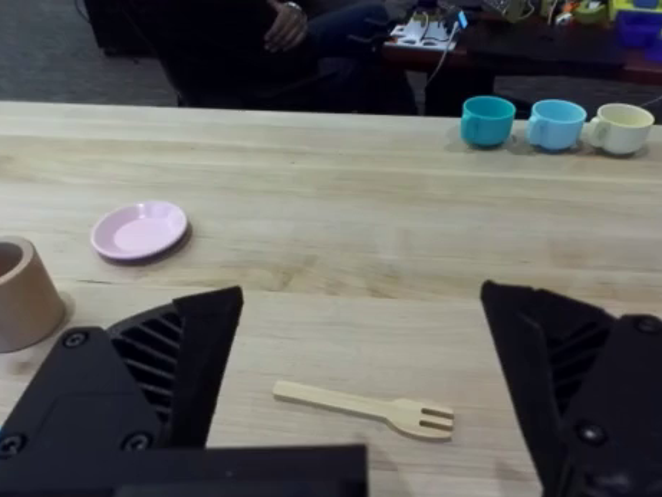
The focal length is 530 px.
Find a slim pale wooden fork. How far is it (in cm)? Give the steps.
Position in the image: (364, 407)
Edge pixels: (274, 397), (453, 425)
Span in the image = sqrt((453 - 274)^2 + (425 - 397)^2) = 181 px
Physical span: about 11.2 cm
Distance = focal length * physical span / span in the image = 530 * 11.2 / 181 = 32.8 cm
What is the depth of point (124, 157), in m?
0.564
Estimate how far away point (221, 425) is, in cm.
31.9
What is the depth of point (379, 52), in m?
1.164
